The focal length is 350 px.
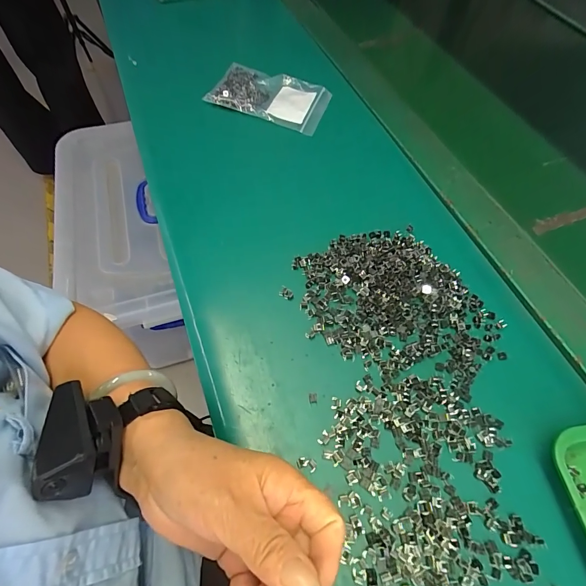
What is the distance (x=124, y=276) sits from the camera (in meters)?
0.757

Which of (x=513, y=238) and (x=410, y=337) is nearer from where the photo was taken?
(x=410, y=337)

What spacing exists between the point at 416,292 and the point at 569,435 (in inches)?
6.03

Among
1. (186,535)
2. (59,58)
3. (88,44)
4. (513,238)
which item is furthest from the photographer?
(88,44)

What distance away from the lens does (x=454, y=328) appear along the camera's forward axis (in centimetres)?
31.8

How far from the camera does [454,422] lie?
0.906 ft

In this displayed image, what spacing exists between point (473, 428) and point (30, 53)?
4.995 feet

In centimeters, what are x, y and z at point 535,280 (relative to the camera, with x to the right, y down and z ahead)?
(23.7, -1.3, 34.5)

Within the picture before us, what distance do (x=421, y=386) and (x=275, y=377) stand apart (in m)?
0.120

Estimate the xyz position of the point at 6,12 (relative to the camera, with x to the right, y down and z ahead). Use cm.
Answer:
(-80.8, -79.1, 99.4)

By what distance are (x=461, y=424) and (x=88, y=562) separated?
0.267m

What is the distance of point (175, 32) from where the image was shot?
27.48 inches

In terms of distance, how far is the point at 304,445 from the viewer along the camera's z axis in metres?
0.267

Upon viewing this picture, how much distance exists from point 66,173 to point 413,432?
108.0 centimetres

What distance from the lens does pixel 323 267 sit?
341mm

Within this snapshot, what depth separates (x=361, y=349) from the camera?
0.304 metres

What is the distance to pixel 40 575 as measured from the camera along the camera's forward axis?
179 mm

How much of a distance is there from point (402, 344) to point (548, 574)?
0.573 feet

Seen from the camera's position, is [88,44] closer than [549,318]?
No

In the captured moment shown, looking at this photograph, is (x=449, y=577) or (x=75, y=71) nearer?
(x=449, y=577)

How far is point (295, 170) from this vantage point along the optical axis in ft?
1.758

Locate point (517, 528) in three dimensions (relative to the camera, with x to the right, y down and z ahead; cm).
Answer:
(15.4, 16.1, 24.2)

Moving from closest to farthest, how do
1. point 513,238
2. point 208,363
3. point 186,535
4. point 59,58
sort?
1. point 186,535
2. point 208,363
3. point 513,238
4. point 59,58
